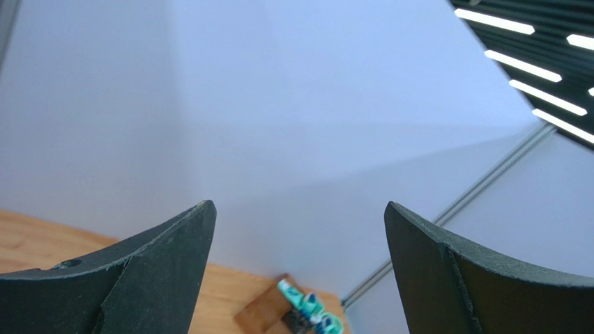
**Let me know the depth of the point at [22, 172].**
Maybe 64.2 centimeters.

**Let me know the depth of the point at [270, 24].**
Maybe 57.8 centimeters.

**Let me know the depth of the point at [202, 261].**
Maybe 13.1 centimeters.

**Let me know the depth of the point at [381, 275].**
Maybe 114.5 centimeters.

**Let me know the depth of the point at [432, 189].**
Maybe 95.6 centimeters.

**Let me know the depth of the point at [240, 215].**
Maybe 84.3 centimeters.

